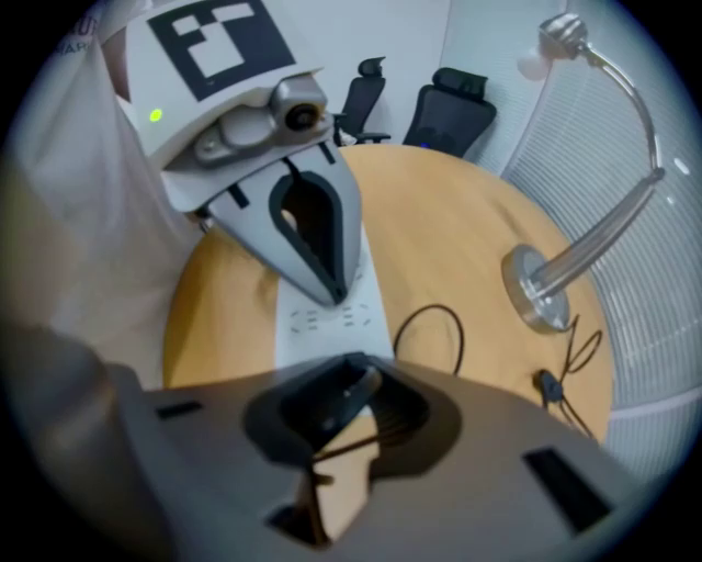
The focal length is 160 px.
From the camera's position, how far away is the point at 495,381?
130 mm

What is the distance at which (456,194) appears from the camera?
1.013 ft

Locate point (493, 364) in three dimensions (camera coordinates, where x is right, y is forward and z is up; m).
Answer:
(0.154, 0.139, -0.100)

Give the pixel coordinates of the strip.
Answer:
(327,337)

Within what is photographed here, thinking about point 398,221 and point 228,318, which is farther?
point 398,221

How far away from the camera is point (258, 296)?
0.161m

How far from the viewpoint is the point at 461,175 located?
380 mm

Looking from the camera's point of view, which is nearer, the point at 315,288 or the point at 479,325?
the point at 315,288

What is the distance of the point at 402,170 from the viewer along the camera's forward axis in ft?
1.116

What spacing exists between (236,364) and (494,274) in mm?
338

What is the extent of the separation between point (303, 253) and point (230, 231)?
5.0 cm

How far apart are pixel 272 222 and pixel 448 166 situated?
53.7 centimetres

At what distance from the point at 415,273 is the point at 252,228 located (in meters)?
0.171

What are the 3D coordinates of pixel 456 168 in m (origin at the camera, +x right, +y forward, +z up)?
(0.310, 0.405, 0.330)

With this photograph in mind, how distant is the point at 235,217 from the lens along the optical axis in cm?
8.6

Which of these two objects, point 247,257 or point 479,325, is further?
point 247,257

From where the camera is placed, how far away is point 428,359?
0.143m

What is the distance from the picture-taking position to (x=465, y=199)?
30.4cm
